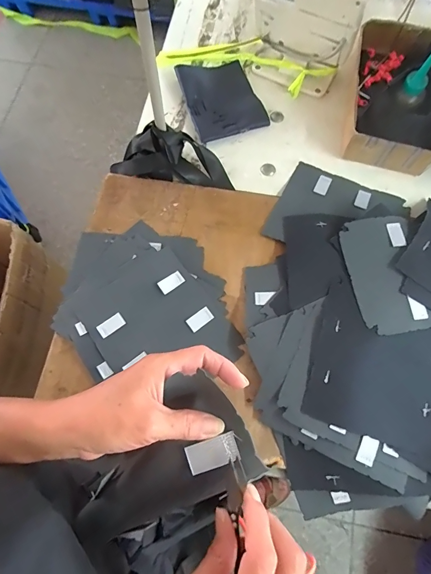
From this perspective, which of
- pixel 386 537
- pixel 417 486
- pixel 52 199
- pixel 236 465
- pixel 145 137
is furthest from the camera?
pixel 52 199

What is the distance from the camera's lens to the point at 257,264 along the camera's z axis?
0.524 m

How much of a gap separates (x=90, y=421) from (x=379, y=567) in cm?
130.7

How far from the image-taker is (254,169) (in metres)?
0.594

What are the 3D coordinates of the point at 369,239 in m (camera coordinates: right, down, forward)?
(0.223, -0.069, 0.502)

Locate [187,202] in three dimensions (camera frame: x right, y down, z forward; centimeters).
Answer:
(-4.5, -13.8, 56.2)

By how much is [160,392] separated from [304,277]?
32.0 centimetres

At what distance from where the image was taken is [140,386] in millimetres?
234

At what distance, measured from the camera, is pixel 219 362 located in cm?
26.5

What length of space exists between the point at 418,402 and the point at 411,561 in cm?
108.2

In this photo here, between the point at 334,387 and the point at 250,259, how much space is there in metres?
0.216

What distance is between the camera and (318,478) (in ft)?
1.427

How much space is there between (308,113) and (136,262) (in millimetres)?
421

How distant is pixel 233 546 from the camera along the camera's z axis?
0.222 m

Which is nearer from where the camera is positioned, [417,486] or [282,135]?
[417,486]

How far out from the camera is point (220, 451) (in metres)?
0.246

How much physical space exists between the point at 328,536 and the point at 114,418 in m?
1.221

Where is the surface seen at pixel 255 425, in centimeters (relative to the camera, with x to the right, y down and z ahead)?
(5.3, 18.3, 45.8)

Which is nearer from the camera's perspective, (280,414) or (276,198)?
(280,414)

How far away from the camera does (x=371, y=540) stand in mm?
1104

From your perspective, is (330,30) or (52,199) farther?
(52,199)

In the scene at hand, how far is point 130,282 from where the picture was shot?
50.2 centimetres

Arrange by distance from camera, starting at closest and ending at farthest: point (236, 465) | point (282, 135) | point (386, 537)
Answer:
point (236, 465) → point (282, 135) → point (386, 537)
